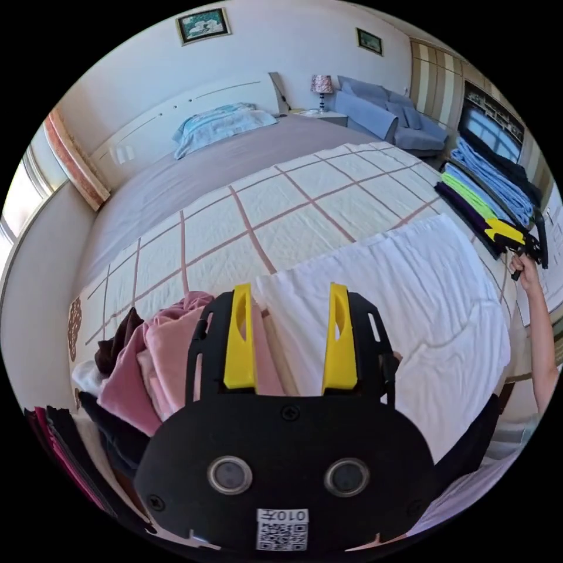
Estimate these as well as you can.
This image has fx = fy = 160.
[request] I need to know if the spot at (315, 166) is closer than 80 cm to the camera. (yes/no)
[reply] Yes
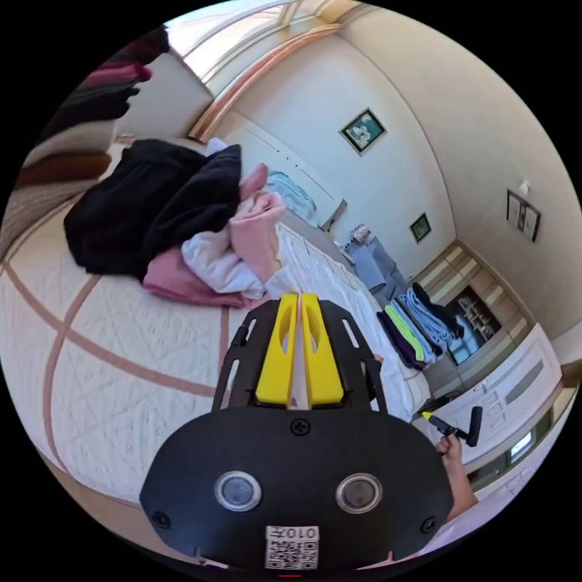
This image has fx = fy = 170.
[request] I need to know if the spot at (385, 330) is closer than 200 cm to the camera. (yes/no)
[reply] Yes
